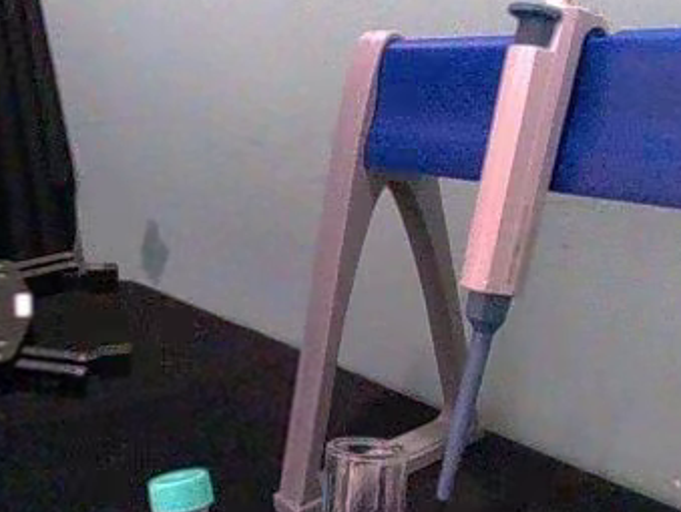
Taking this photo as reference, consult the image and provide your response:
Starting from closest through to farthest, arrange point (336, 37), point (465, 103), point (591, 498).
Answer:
point (465, 103) < point (591, 498) < point (336, 37)

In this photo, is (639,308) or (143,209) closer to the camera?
(639,308)

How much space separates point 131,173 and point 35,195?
194mm

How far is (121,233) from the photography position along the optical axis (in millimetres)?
981

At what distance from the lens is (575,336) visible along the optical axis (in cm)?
50.0

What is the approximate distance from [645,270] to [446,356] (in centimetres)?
14.2

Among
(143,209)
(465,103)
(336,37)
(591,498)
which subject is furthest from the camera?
(143,209)

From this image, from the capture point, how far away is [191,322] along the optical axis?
817 millimetres

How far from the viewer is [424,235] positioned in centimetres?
48.8

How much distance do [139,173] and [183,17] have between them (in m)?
0.211

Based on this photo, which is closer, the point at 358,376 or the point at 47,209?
the point at 358,376

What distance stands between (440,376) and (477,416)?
4.1 centimetres

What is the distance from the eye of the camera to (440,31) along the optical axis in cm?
53.8

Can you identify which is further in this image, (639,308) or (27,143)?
(27,143)

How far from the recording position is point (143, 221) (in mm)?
931

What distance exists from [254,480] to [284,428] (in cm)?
7.3

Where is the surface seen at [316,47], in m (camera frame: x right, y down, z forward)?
(-0.019, -0.164, 0.637)

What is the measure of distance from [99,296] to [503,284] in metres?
0.684

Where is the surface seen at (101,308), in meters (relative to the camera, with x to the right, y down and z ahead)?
(-0.268, 0.059, 0.878)

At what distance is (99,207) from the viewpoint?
3.336 ft

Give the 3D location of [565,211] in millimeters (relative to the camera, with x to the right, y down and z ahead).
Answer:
(137, -26, 491)

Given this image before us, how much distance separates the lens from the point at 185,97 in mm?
801

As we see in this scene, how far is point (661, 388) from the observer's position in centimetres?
46.3
